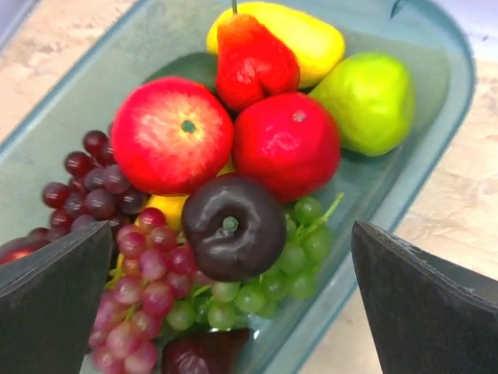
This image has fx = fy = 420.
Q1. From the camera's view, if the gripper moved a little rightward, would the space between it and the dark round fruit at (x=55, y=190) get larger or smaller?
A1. Larger

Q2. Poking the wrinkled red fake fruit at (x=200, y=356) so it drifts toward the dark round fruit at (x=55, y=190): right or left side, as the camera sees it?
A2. Right

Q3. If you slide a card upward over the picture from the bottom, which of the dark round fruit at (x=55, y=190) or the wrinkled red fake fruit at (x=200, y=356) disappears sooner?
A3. The wrinkled red fake fruit

